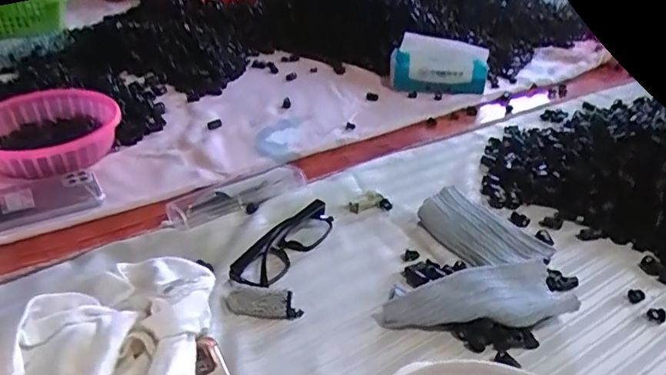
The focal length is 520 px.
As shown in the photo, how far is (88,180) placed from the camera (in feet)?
2.213

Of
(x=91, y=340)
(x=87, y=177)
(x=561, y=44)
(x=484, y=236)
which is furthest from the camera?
(x=561, y=44)

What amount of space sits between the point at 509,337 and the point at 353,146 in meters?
0.401

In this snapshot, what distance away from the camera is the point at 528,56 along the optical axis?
42.52 inches

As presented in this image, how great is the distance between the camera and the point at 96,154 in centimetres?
71.8

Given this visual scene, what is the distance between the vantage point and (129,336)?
1.239 feet

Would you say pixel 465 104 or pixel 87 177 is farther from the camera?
pixel 465 104

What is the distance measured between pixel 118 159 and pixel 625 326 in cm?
67.2

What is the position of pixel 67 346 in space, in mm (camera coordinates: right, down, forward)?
(-195, 117, 385)

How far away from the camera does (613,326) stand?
44.7 centimetres

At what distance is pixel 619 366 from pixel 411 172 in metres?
0.339

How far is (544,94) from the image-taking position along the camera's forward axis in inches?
36.16

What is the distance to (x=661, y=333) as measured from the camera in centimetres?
44.1

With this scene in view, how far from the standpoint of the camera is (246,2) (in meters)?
1.078

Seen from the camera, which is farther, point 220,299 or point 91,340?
point 220,299

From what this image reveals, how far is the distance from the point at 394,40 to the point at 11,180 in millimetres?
679

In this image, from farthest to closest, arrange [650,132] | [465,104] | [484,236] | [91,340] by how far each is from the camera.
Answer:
[465,104] > [650,132] > [484,236] > [91,340]

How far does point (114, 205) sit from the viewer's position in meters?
0.649

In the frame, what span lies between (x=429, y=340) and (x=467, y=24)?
0.819 m

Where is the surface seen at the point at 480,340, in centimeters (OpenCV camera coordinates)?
(11.8, 12.3, 42.0)

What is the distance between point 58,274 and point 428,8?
0.831m

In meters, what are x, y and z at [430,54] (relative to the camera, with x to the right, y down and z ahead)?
(0.163, -0.224, 0.878)

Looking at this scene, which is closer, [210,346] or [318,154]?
[210,346]
